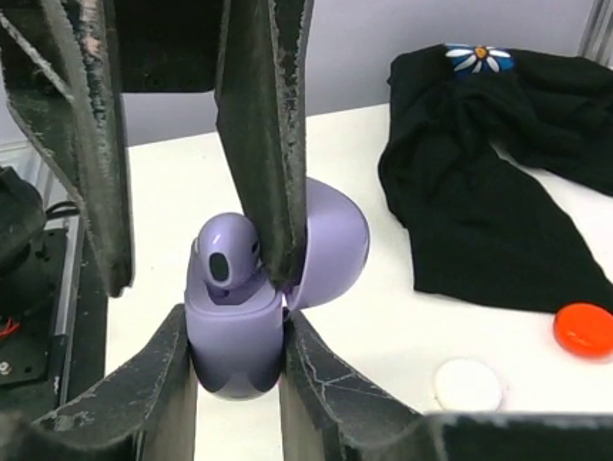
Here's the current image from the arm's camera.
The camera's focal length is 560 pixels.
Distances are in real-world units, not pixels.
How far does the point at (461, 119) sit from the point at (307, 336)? 22.4in.
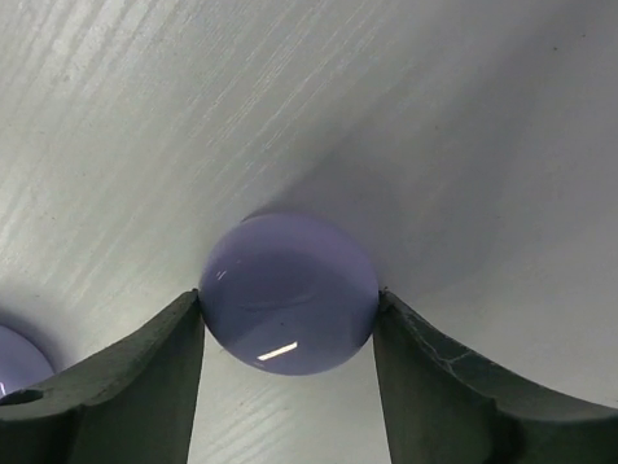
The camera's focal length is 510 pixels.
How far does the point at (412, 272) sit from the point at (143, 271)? 3.2in.
